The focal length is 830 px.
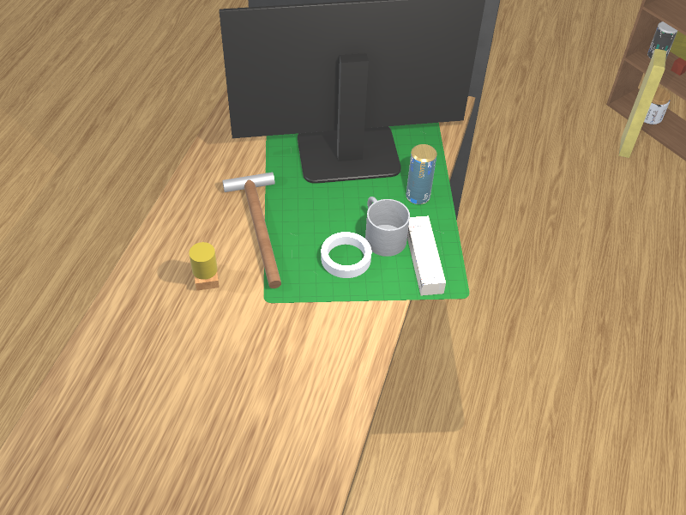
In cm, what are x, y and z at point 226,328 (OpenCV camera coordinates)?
(-22.1, 13.4, 157.5)

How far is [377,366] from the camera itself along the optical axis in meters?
1.529

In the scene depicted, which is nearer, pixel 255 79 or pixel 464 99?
pixel 255 79

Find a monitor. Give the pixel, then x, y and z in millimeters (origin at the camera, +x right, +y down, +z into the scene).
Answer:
(348,76), at (11, -365, 1678)

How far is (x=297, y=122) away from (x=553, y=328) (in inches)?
41.18

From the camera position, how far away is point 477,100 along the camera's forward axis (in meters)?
2.066

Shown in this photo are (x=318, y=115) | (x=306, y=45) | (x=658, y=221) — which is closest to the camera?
(x=306, y=45)

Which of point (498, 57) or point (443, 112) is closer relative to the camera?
point (443, 112)

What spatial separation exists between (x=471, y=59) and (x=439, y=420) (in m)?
0.958

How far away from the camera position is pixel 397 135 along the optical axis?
1932 millimetres

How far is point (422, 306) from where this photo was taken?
2.419 m

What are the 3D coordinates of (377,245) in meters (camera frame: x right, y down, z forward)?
(0.070, -0.023, 1.680)

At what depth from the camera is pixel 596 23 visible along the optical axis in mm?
3342

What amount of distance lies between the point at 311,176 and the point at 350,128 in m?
0.136

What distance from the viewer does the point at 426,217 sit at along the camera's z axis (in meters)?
1.719

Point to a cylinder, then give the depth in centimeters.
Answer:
[203, 260], 157.9 centimeters

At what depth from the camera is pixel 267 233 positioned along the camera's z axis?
170.2 centimetres

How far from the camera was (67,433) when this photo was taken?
142.8cm

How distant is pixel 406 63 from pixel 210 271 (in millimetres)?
586
